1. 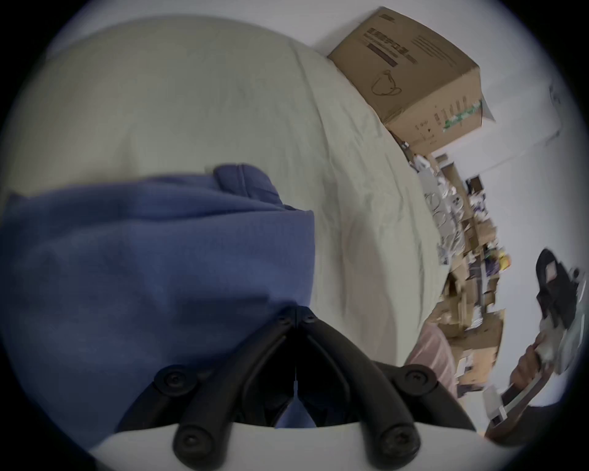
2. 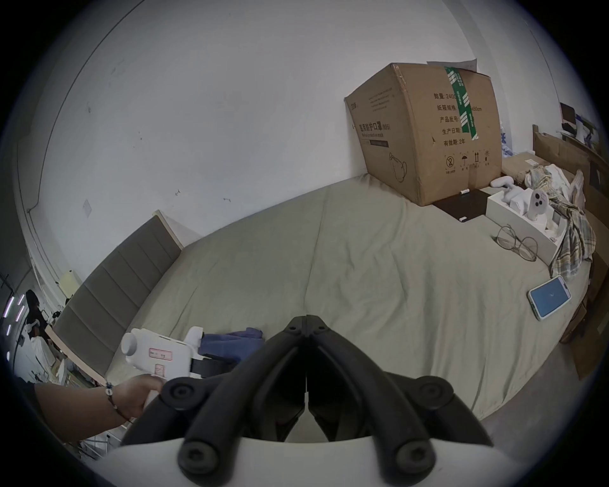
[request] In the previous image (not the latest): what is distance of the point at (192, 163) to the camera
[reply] 104 millimetres
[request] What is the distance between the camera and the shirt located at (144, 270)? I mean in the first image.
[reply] 69 millimetres
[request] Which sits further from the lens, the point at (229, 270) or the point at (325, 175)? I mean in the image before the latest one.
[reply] the point at (325, 175)
